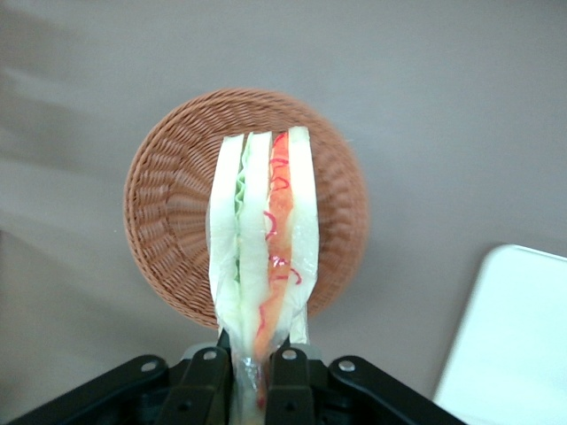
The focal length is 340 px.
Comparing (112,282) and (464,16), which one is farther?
(112,282)

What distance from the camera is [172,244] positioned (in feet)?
1.506

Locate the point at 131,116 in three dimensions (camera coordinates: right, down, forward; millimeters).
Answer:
(-206, -134, 456)

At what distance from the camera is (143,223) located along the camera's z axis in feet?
1.413

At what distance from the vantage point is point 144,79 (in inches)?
17.62

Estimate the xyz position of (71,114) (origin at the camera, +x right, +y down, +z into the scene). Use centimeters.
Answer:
(-29.1, -13.9, 46.3)

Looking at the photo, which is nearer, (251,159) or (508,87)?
(251,159)

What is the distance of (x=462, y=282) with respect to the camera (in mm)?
448

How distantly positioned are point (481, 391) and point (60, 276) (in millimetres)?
616

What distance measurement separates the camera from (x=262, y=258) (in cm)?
14.5

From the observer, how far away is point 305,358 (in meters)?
0.116

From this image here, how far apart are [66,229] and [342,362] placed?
1.651 feet

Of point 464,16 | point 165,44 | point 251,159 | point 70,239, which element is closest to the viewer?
point 251,159

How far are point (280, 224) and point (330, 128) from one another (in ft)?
0.828

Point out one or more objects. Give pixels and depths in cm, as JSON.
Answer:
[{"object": "round reddish-brown wicker basket", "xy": [172, 221], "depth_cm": 45.7}, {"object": "triangular white-bread sandwich", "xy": [261, 252], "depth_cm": 14.5}]

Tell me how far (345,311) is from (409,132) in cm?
24.9

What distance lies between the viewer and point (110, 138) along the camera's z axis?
0.463 meters

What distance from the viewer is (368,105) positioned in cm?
42.8
